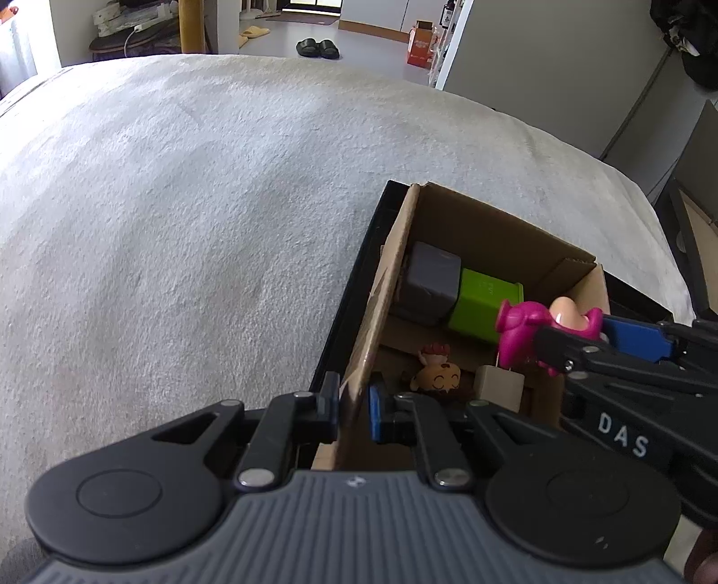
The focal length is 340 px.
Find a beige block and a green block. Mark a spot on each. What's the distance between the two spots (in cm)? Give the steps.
Beige block: pixel (501, 387), depth ≈ 21.0 cm
Green block: pixel (483, 301), depth ≈ 21.1 cm
Gap in the image plane ≈ 6.1 cm
Depth gap = 21.1 − 21.0 = 0.1 cm
Distance = √(gap in the image plane² + depth gap²) = √(6.1² + 0.1²) = 6.1 cm
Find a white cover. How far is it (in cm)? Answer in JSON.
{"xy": [180, 225], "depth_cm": 27.2}
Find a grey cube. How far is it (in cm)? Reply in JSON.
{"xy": [433, 281], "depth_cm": 21.7}
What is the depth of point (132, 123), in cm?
36.1
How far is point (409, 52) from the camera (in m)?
1.607
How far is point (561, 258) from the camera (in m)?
0.205
